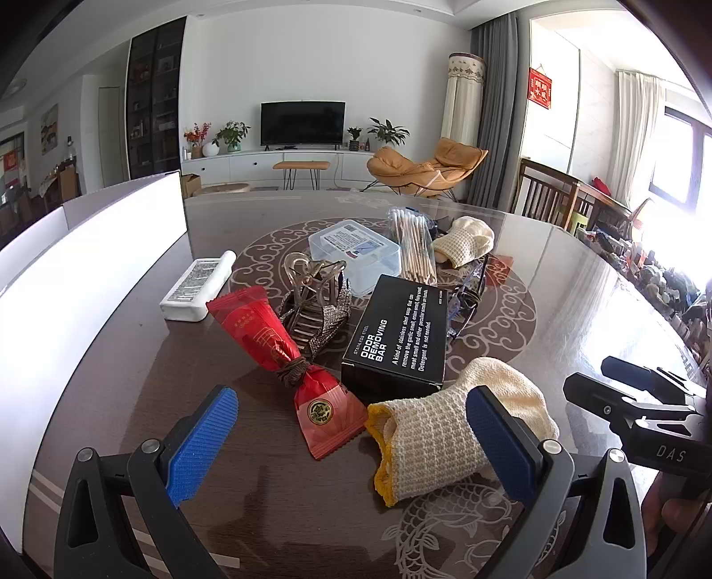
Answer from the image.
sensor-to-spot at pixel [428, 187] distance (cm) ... 168.7
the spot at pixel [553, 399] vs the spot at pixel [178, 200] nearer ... spot at pixel [553, 399]
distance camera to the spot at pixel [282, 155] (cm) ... 237.2
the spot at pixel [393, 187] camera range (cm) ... 179.6
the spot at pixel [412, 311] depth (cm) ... 19.6
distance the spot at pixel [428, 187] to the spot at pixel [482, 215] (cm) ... 129.3
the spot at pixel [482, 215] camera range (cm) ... 57.1
